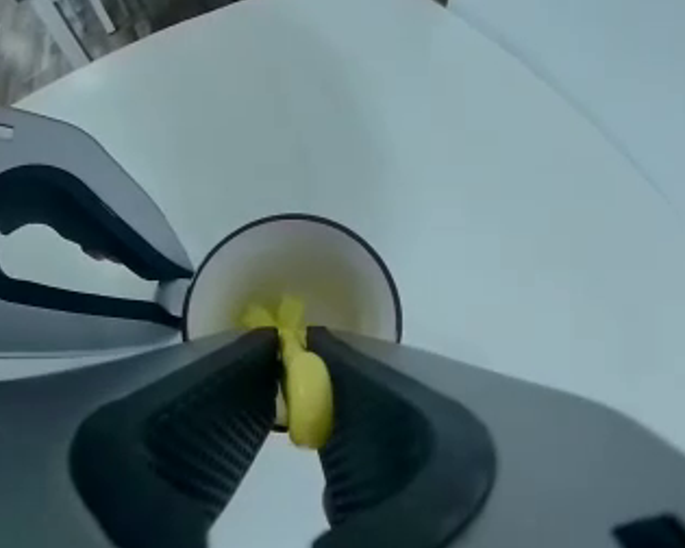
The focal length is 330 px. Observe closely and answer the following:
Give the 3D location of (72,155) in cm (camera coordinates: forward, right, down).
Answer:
(9.8, -10.5, -4.0)

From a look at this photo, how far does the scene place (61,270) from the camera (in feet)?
0.664

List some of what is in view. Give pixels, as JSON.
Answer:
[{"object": "yellow brush", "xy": [299, 405]}]

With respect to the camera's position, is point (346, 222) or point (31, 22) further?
point (31, 22)

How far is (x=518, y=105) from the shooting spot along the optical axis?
26.1 cm

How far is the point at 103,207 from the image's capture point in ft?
0.357

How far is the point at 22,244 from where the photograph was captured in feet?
0.674

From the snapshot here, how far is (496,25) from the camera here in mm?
271

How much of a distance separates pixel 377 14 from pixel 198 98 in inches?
8.82

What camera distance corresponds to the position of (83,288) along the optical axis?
0.202 meters

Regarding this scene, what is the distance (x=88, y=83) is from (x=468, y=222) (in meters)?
0.398

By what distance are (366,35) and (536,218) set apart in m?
0.239

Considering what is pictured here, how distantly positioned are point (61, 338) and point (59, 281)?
15.3 cm

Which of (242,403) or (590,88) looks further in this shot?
(590,88)

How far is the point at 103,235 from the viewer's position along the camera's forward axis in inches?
4.72

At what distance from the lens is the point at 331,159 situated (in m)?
0.240

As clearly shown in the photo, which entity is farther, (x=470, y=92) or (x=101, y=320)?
(x=470, y=92)

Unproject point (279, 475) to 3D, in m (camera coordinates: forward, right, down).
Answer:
(0.189, -0.033, 0.118)
